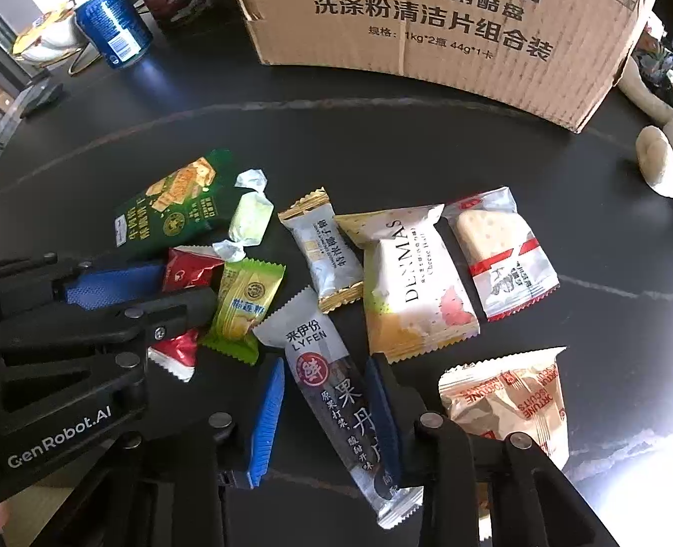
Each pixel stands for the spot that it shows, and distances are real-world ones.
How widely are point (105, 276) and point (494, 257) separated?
0.177 meters

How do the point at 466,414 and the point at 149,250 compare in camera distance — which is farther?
the point at 149,250

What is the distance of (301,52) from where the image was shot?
6.63 inches

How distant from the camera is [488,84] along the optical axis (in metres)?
0.147

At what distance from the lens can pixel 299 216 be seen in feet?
0.490

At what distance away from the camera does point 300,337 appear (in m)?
0.124

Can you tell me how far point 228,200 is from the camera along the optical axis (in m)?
0.157

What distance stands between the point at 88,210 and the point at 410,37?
0.256 m

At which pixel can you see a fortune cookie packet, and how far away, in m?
(510, 400), 0.095 m

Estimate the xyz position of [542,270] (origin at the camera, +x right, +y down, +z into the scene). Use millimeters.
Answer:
(100, -2, 125)

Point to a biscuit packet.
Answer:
[500,255]

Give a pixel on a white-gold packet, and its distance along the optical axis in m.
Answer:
[326, 255], 0.137 m

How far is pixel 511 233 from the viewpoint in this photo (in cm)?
13.1

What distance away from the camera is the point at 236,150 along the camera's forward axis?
17.2cm

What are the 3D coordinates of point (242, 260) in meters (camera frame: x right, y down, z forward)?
(-0.045, -0.007, 0.144)

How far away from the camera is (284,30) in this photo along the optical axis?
0.150m

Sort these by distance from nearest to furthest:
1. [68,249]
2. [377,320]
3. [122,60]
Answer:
1. [377,320]
2. [68,249]
3. [122,60]

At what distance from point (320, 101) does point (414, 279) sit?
133 mm

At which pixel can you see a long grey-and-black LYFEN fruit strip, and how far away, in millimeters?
[336,395], 114 millimeters

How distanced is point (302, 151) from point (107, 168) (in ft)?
0.551

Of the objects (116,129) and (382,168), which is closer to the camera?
(382,168)
